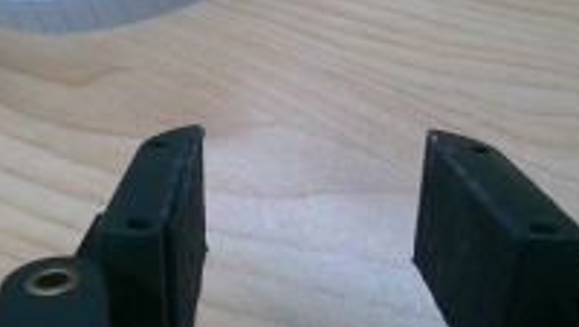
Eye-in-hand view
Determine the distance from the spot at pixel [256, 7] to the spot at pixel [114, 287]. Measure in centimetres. Somewhere around 14.4 centimetres.
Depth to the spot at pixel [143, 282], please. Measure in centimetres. 7.6 centimetres, roughly.
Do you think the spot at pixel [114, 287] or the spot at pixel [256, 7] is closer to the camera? The closer one is the spot at pixel [114, 287].
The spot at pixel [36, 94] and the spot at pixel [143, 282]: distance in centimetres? Approximately 13.9 centimetres.
